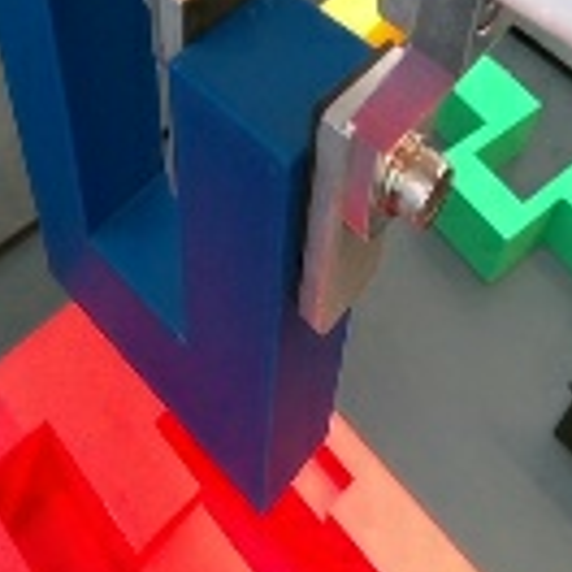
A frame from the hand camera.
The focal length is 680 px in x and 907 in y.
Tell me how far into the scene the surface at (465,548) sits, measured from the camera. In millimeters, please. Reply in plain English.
In this image, the depth of the surface at (465,548) is roughly 338 mm.
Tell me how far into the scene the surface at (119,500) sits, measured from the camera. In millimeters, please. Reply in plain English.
In this image, the depth of the surface at (119,500) is roughly 267 mm.
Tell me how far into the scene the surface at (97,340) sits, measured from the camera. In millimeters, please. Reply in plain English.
In this image, the depth of the surface at (97,340) is roughly 304 mm.
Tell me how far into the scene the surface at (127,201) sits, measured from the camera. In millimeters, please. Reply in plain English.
In this image, the depth of the surface at (127,201) is roughly 210 mm.
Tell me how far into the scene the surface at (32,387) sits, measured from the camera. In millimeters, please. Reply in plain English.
In this image, the depth of the surface at (32,387) is roughly 286 mm.
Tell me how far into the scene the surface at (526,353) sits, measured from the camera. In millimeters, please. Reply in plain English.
In this image, the depth of the surface at (526,353) is roughly 408 mm.
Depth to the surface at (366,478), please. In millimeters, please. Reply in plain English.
The surface at (366,478) sits 289 mm from the camera.
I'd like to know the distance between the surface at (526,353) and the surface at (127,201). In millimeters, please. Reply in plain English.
Taking depth into account, the surface at (526,353) and the surface at (127,201) are 279 mm apart.
